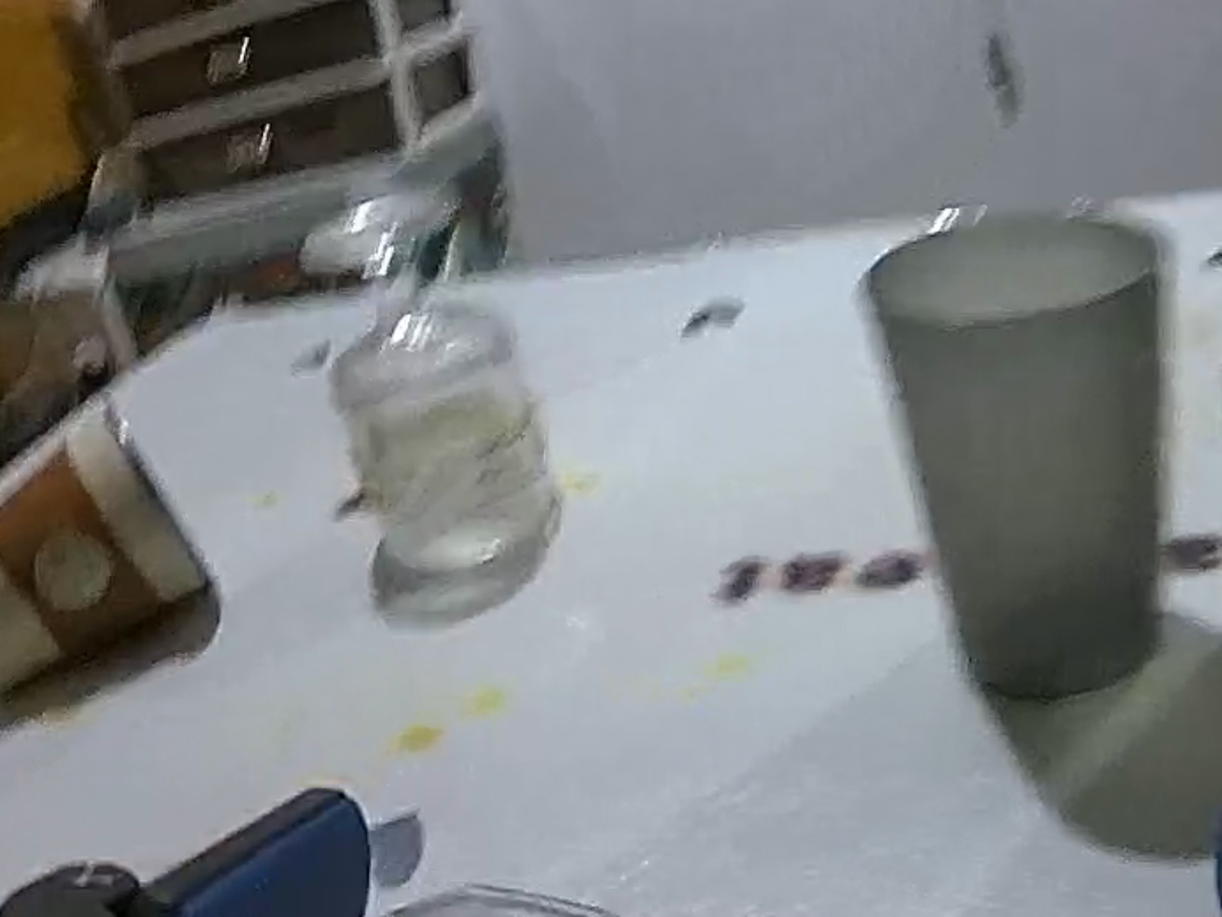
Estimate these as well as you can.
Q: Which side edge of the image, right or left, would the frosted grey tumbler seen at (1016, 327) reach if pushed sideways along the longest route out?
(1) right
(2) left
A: (2) left
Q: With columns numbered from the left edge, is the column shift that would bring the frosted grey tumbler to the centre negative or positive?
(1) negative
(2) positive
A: (1) negative
